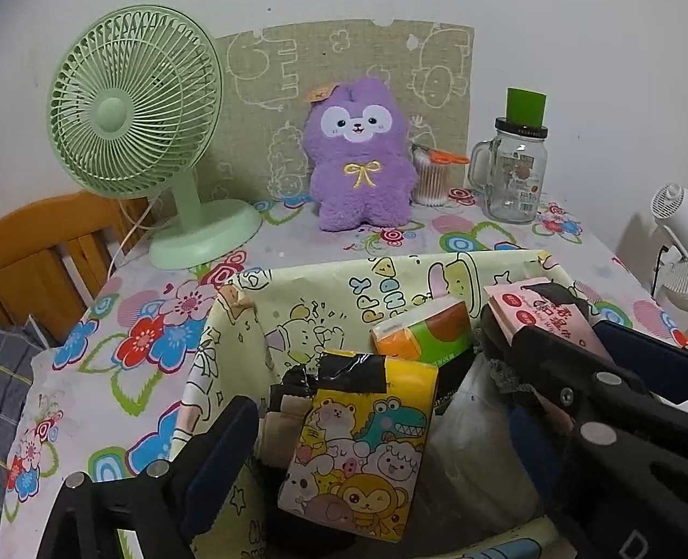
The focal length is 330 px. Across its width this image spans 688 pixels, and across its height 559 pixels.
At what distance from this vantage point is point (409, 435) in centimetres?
11.7

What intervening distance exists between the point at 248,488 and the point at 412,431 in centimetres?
8.2

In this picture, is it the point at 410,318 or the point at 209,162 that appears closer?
the point at 410,318

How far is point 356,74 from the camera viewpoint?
1.429 ft

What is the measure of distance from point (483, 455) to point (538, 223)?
417 millimetres

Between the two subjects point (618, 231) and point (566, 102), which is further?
point (618, 231)

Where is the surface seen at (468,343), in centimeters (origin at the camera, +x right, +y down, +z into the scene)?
(6.6, 3.4, 16.8)

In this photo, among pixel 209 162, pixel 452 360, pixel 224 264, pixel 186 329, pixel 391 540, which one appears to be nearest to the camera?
pixel 391 540

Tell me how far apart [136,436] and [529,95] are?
0.55m

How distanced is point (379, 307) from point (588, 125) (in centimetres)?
59.7

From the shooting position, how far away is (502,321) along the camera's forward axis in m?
0.12

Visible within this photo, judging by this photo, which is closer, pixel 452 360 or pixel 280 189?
pixel 452 360

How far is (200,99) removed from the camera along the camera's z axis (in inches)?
10.73

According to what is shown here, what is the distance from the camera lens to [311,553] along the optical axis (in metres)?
0.13

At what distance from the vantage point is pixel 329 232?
0.43 meters

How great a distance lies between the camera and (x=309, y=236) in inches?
16.63

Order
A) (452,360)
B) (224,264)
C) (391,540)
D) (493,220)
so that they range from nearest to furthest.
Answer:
1. (391,540)
2. (452,360)
3. (224,264)
4. (493,220)

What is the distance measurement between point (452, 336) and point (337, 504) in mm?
102

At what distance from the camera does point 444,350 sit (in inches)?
6.45

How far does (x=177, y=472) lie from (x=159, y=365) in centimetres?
23.2

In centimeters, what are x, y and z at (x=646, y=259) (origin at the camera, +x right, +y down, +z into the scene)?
(81.3, -7.8, 62.5)

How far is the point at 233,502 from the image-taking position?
4.33 inches

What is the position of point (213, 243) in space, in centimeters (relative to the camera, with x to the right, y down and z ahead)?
(-16.8, -4.8, 40.5)
